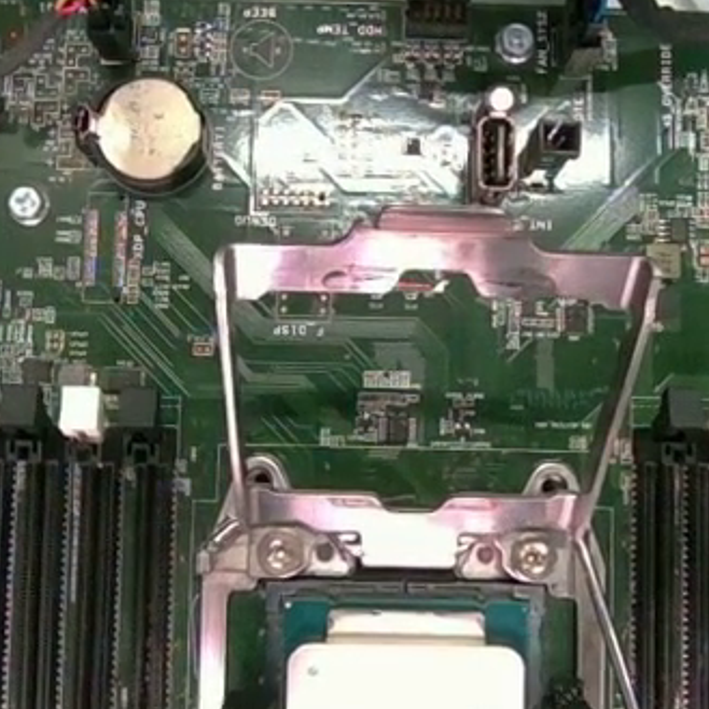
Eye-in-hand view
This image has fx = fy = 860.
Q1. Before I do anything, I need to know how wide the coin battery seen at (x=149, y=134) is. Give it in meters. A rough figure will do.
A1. Probably around 0.02 meters.

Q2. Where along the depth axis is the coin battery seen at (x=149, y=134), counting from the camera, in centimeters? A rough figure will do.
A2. I'd estimate 16 centimeters.

